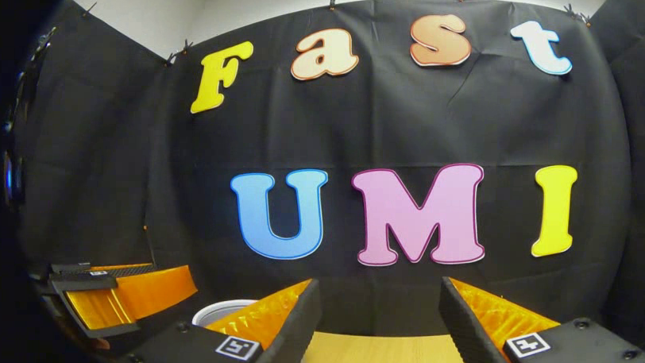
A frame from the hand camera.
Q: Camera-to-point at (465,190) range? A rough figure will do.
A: roughly 18 inches
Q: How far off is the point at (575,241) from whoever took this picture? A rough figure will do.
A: roughly 15 inches
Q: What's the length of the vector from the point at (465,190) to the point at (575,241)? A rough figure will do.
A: roughly 14 inches
